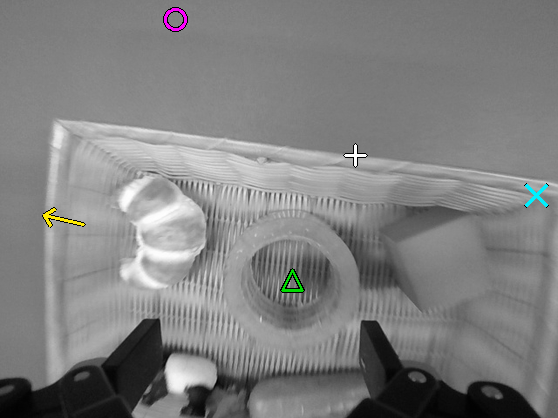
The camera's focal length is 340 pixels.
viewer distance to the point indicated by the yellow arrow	330 millimetres
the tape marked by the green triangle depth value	327 millimetres
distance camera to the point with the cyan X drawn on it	254 millimetres
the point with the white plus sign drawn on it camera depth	253 millimetres
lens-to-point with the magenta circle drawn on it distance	305 millimetres
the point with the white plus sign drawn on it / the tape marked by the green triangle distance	139 millimetres
